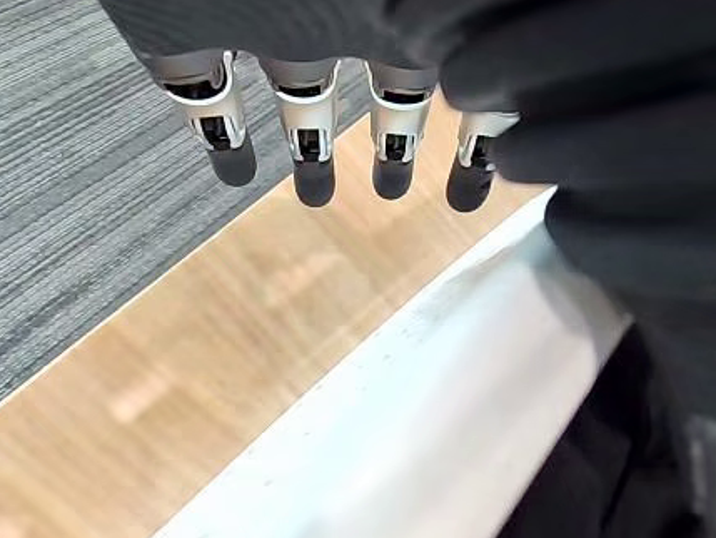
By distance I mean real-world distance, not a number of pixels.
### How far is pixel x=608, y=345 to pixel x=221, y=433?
3.5in.

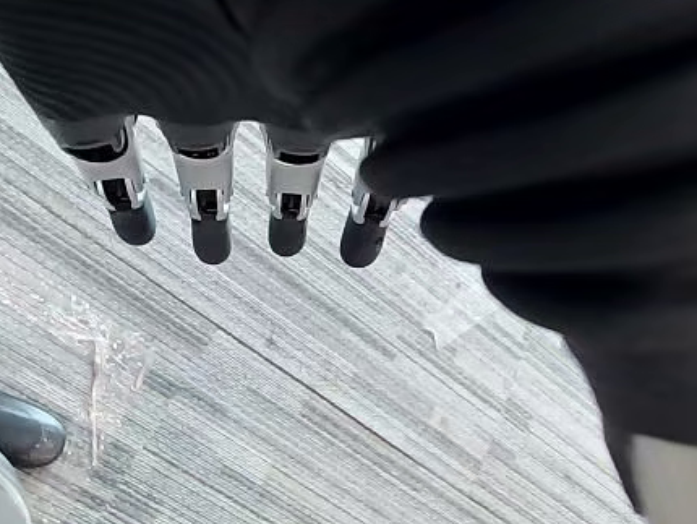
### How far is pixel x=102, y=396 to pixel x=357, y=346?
13.2in.

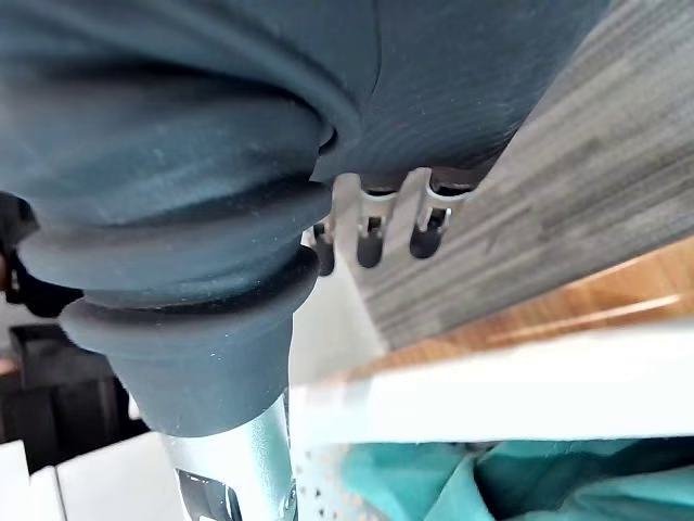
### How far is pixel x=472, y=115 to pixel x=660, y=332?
3.1in.

